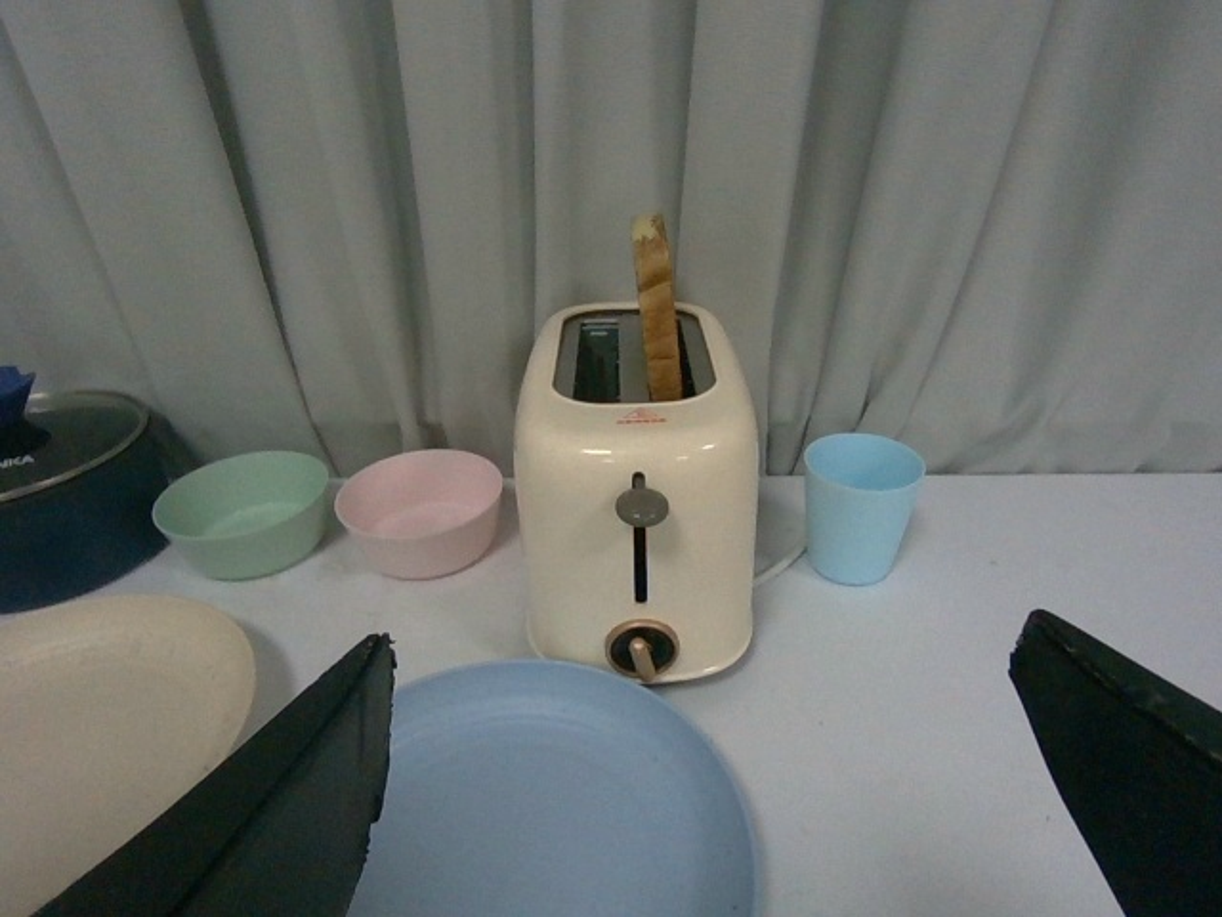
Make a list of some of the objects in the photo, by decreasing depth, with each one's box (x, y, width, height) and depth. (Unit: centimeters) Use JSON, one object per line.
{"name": "pink bowl", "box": [336, 449, 168, 130], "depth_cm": 57.9}
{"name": "green bowl", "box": [153, 451, 177, 130], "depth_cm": 57.9}
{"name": "glass pot lid", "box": [0, 392, 149, 110], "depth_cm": 52.1}
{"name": "gray curtain", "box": [0, 0, 1222, 474], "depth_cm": 49.8}
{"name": "dark blue pot", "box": [0, 394, 168, 219], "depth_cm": 48.8}
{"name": "light blue cup", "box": [804, 434, 122, 151], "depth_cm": 45.8}
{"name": "beige plate", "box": [0, 596, 254, 321], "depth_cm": 41.9}
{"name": "bread slice", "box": [632, 214, 52, 187], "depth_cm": 40.0}
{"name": "blue plate", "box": [349, 661, 409, 256], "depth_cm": 37.3}
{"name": "cream toaster", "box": [514, 304, 244, 378], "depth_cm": 34.1}

